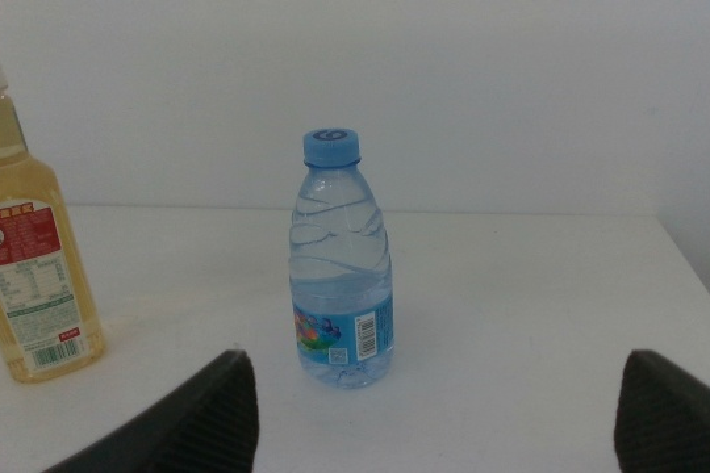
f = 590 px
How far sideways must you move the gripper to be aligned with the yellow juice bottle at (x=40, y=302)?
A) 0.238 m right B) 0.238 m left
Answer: B) 0.238 m left
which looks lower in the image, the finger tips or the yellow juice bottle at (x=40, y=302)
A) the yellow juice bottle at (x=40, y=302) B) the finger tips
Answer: B) the finger tips
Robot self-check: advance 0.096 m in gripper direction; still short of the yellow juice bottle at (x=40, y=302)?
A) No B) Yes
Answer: B) Yes
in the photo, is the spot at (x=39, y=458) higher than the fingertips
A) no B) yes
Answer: A) no
